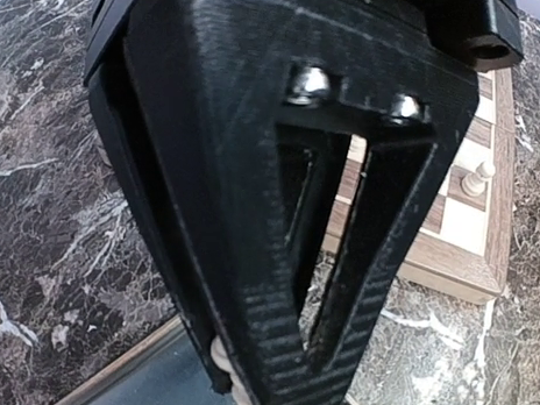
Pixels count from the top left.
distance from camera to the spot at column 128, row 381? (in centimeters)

20.4 cm

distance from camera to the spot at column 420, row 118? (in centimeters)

6.6 cm

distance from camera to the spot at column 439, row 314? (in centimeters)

23.5 cm

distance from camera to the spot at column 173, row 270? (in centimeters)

7.4 cm

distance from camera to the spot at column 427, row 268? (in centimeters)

22.5 cm

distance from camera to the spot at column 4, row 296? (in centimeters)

22.1 cm

